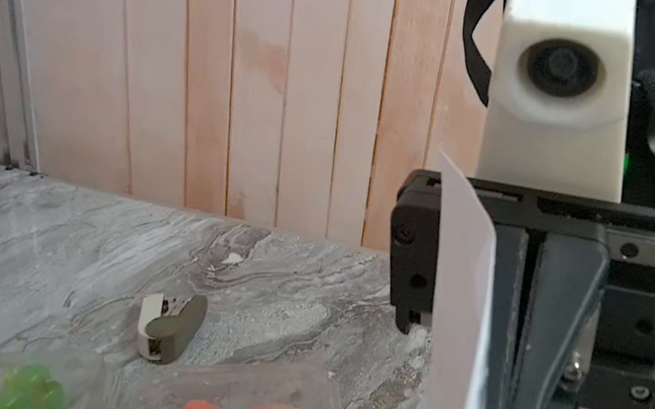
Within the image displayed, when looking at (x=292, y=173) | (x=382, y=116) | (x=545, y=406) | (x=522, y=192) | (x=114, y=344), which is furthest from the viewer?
(x=292, y=173)

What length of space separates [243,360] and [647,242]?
412 mm

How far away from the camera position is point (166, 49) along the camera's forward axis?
0.73 metres

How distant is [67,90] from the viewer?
0.78m

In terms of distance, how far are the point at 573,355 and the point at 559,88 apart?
68 mm

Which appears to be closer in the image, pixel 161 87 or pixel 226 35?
pixel 226 35

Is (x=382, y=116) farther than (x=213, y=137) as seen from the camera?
No

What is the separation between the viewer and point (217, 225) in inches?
27.60

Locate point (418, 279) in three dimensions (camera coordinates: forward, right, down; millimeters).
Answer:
(194, 32, 25)

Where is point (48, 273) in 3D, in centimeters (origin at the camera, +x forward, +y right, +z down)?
(60.9, -24.5, 5.8)

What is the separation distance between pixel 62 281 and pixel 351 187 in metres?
0.30

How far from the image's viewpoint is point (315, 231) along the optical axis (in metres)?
0.76

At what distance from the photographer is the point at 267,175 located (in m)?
0.75

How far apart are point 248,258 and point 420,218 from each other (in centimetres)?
48.4

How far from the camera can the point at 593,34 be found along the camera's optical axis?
0.379ft

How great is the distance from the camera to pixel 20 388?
402 mm

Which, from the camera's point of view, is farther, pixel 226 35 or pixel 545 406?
pixel 226 35

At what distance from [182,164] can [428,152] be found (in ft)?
1.03

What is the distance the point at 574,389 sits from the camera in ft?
0.46

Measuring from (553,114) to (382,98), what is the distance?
1.771 feet

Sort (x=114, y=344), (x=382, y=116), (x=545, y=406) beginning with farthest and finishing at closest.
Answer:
(x=382, y=116)
(x=114, y=344)
(x=545, y=406)

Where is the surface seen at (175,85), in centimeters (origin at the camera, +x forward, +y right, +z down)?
(74.0, -17.2, -13.6)

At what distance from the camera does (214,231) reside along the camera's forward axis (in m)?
0.69
